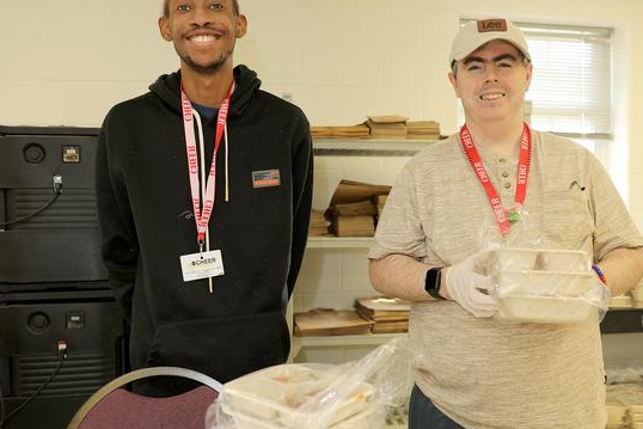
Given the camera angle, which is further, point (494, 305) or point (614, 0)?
point (614, 0)

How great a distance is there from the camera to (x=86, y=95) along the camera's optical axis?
3356 millimetres

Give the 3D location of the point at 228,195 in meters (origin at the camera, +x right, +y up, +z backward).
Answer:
(-0.28, 0.06, -1.86)

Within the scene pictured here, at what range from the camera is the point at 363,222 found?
2.89m

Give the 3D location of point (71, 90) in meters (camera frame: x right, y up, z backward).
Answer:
(-1.35, 0.67, -3.35)

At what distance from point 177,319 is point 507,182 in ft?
3.37

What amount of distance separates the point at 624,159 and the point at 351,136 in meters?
1.94

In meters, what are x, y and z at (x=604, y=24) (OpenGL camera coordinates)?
(1.79, 1.20, -3.62)

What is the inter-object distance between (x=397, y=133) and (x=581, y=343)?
1.60 m

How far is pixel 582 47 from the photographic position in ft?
12.2

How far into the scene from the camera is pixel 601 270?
1.38 metres

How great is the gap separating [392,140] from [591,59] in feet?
5.90

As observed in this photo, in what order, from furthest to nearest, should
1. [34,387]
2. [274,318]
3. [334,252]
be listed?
[334,252], [34,387], [274,318]

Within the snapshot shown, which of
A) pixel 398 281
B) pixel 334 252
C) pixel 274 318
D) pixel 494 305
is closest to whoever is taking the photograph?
pixel 494 305

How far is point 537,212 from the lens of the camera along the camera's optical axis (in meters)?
1.47

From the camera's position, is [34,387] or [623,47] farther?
[623,47]

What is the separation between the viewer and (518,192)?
1482 mm

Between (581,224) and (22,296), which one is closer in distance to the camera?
(581,224)

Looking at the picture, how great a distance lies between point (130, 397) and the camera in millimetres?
1480

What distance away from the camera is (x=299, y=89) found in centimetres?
340

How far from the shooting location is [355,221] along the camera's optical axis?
289 cm

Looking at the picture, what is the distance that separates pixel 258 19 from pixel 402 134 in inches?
45.7

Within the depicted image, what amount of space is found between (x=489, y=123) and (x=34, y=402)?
7.84 feet
